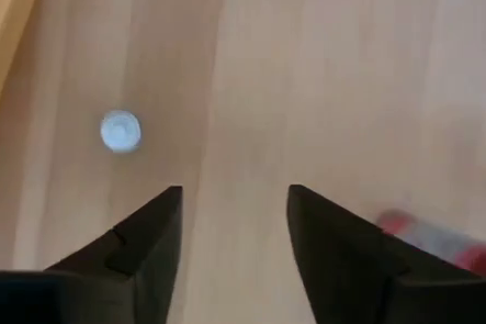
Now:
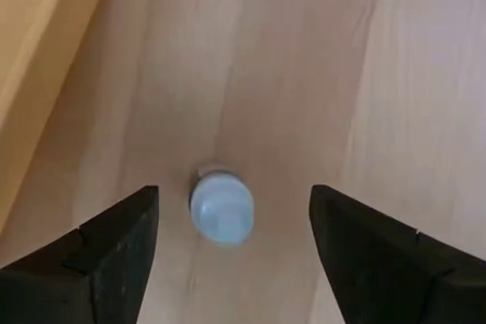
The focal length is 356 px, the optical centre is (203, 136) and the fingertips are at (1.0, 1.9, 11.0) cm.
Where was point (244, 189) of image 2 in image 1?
[136, 121]
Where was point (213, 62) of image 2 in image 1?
[115, 48]
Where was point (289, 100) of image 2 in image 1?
[168, 72]
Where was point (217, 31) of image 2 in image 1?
[117, 26]
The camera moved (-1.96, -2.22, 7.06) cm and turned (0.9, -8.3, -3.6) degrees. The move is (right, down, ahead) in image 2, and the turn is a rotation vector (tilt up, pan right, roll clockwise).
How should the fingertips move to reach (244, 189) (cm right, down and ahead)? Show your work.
Match in image 1: (136, 121)
Lens distortion: small
With the camera's turn undone = (136, 121) rotated by (-0.9, 8.3, 3.6) degrees = (189, 124)
Disparity in y = 124 - 189 = -65 px
Pixels from centre = 124 - 136 = -12 px
Depth = (focal length * move down - pixels from centre * move ahead) / disparity = (356 * (-2.22) - (-12) * 7.06) / (-65) = (-790.32 - (-84.72)) / (-65) = -705.6 / (-65) = 10.9 cm
Right of the camera = (x - centre x) * depth / focal length = (244 - 203) * 10.9 / 356 = 1.3 cm
Down from the camera = (y - centre y) * depth / focal length = (189 - 136) * 10.9 / 356 = 1.6 cm
From the fingertips = (right, down, depth) - fingertips = (1.3, 1.6, 10.9) - (1.0, 1.9, 11.0) = (0.3, -0.3, -0.1) cm
Is that point where the fingertips would close? yes
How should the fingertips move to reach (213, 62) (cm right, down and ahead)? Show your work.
Match in image 1: (115, 48)
Lens distortion: small
With the camera's turn undone = (115, 48) rotated by (-0.9, 8.3, 3.6) degrees = (174, 52)
Disparity in x = 174 - 213 = -39 px
Pixels from centre = 174 - 203 = -29 px
Depth = (focal length * move right - pixels from centre * move ahead) / disparity = (356 * (-1.96) - (-29) * 7.06) / (-39) = (-697.76 - (-204.74)) / (-39) = -493.02 / (-39) = 12.6 cm
Right of the camera = (x - centre x) * depth / focal length = (213 - 203) * 12.6 / 356 = 0.4 cm
Down from the camera = (y - centre y) * depth / focal length = (62 - 136) * 12.6 / 356 = -2.6 cm
From the fingertips = (right, down, depth) - fingertips = (0.4, -2.6, 12.6) - (1.0, 1.9, 11.0) = (-0.6, -4.5, 1.6) cm
Is that point where the fingertips would close? no
